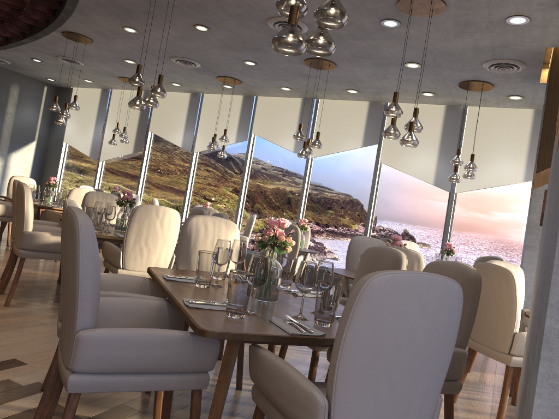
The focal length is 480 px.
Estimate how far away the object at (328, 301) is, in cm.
202.1
